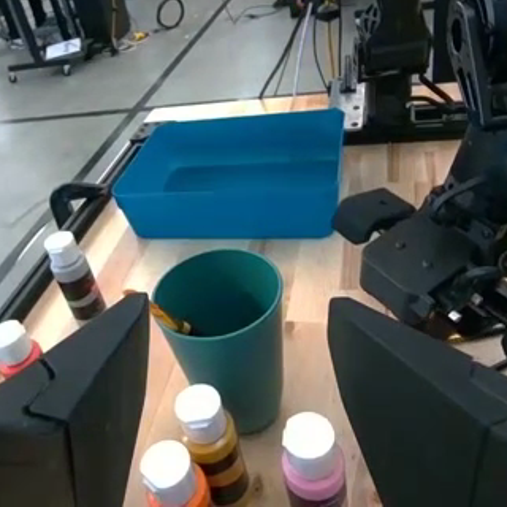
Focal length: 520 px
TCP to the teal cup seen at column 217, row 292 along tool axis (cm):
24.1
